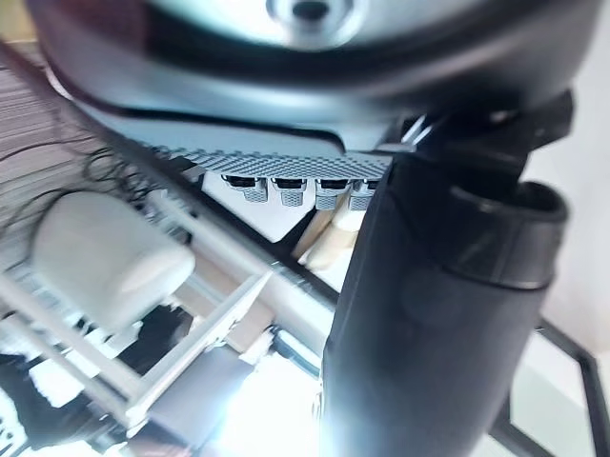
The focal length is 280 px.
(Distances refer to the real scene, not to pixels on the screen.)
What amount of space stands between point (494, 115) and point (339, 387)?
62 mm

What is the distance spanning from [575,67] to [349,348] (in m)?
0.063

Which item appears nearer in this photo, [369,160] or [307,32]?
[307,32]

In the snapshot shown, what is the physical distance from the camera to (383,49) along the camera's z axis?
1.55 inches

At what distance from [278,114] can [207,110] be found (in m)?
0.012

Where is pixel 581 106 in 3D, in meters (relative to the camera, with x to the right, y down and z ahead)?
(0.339, -0.176, 0.355)

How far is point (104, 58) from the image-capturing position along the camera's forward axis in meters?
0.042

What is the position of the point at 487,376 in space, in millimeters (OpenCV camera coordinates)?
(31, 24, 51)

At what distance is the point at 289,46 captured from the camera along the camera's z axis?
0.040 meters

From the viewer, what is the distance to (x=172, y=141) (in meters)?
0.062

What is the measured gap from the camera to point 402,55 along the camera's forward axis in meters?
0.039

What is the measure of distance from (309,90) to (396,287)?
0.036 m

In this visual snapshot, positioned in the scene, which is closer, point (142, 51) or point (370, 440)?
point (142, 51)

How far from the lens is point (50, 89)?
342 mm

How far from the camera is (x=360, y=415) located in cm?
6.2

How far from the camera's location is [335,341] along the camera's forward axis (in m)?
0.068

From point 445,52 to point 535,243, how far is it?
3.1 cm

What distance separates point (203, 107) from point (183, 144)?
0.065ft

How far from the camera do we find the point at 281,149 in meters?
0.066

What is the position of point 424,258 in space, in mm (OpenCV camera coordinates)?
(18, 3, 48)
